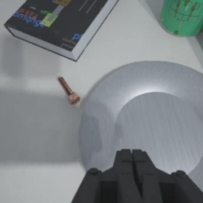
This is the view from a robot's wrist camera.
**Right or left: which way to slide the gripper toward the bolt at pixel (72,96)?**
Left.

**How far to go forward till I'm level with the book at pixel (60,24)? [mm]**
139mm.

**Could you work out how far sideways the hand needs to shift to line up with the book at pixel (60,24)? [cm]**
Left: 9.5cm.

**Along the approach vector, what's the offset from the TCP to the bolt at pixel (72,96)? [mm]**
94mm.

